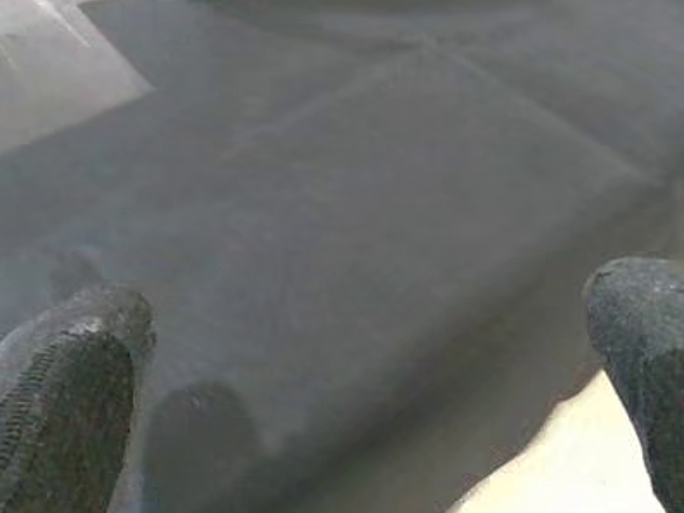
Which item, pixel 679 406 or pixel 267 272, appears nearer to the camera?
pixel 679 406

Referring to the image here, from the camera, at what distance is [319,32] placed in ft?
0.860

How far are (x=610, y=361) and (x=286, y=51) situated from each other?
18.9cm

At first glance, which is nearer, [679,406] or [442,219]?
[679,406]

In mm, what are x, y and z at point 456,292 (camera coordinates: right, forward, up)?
(32, 199, -10)

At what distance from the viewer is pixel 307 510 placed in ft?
0.543

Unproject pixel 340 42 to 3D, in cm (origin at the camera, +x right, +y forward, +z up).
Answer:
(-0.1, 26.1, 8.0)

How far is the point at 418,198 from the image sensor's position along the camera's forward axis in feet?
0.717

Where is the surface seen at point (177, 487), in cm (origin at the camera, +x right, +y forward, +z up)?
(-3.6, 15.3, -5.0)

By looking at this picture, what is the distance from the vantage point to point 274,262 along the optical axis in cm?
19.5

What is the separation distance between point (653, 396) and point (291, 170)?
150mm

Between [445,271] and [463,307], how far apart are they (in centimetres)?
1.2

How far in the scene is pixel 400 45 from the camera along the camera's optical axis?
26.4 cm

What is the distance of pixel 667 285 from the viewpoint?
88 mm

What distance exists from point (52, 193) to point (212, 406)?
80 millimetres

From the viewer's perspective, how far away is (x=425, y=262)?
20.3 cm

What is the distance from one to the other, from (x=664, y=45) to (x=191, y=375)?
0.768ft

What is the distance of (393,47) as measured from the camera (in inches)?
10.35

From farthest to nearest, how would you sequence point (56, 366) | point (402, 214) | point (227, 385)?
point (402, 214), point (227, 385), point (56, 366)

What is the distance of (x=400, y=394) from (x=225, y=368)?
45 mm

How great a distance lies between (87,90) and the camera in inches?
8.91

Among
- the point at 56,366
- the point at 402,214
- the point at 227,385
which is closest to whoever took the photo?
the point at 56,366

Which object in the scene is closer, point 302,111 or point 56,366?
point 56,366
